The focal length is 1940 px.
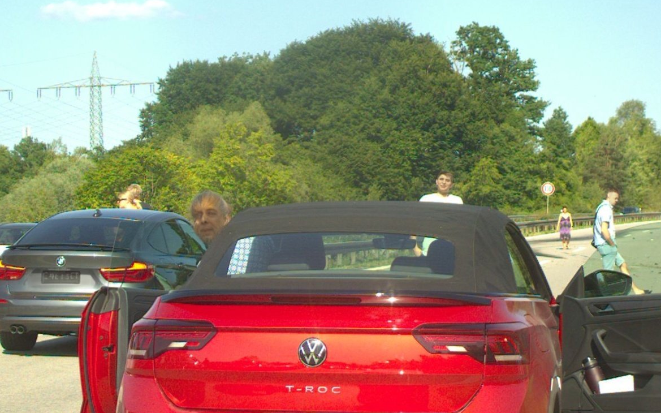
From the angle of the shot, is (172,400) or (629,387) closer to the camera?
(172,400)

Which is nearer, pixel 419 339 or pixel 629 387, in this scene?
pixel 419 339

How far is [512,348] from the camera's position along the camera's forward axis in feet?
24.1

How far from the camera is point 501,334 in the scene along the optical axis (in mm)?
7392

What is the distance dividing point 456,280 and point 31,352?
12396mm

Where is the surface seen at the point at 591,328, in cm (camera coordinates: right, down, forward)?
(129, 60, 964)

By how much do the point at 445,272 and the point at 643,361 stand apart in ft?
7.65

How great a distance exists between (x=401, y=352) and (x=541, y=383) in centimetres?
56

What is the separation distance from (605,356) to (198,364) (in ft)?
9.63

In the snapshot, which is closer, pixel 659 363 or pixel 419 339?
pixel 419 339

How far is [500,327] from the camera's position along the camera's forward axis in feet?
24.4

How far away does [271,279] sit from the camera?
30.7 ft

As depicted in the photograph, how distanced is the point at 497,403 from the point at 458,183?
50.9ft

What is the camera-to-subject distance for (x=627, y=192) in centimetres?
2901

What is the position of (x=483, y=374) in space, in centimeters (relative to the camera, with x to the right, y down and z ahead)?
(57, 63, 727)

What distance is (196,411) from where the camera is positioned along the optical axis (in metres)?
7.47

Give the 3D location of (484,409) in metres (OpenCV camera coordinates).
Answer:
(0.58, 0.75, 7.27)

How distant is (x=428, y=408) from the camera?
7.29 m

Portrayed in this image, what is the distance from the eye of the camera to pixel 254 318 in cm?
747

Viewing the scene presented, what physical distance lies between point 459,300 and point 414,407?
1.63ft

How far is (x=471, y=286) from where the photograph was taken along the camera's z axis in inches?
298
